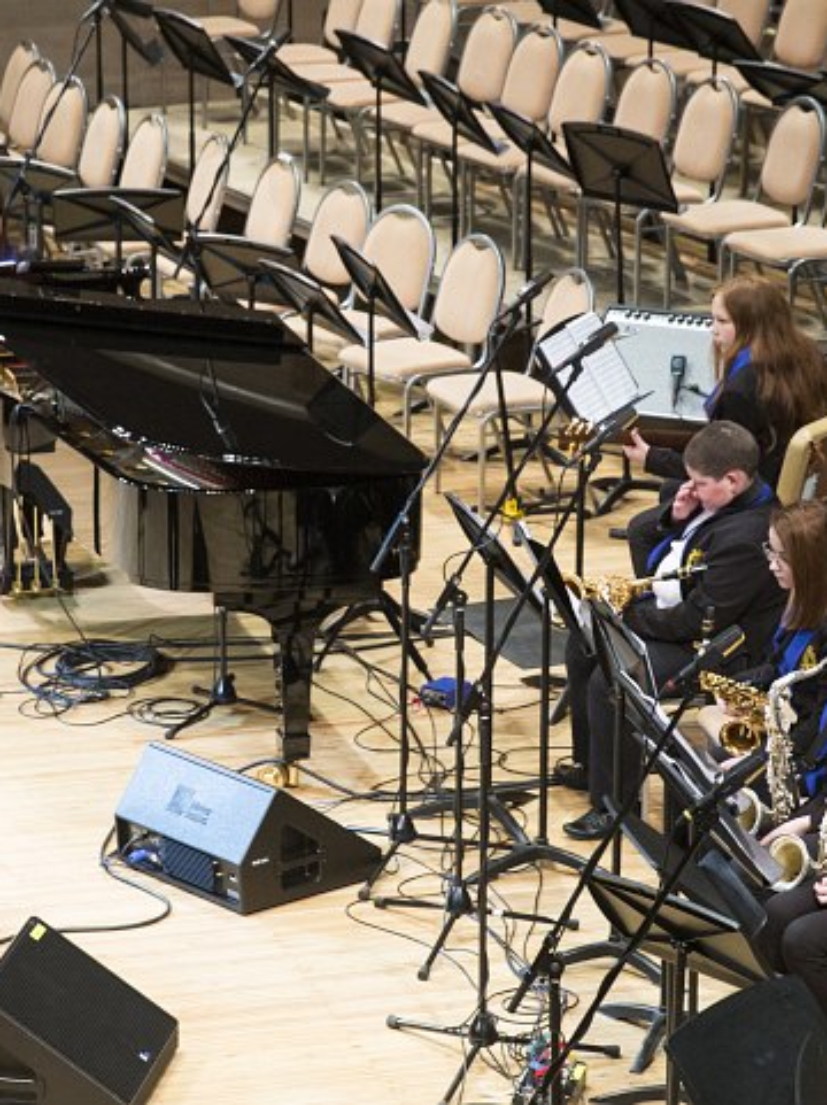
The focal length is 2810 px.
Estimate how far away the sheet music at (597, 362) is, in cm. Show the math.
Edge pixels: (566, 320), (617, 422)
Real size across the view ≈ 33.6 cm
Size in the image = √((617 − 566)² + (422 − 320)²) = 114 px
Depth = focal length × real size / size in the image = 2810 × 33.6 / 114 = 828.2 cm
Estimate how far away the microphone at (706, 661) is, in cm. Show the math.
Edge pixels: (665, 688), (745, 638)
Real size across the view ≈ 23.6 cm
Size in the image = √((745 − 665)² + (688 − 638)²) = 94 px
Depth = focal length × real size / size in the image = 2810 × 23.6 / 94 = 705.5 cm
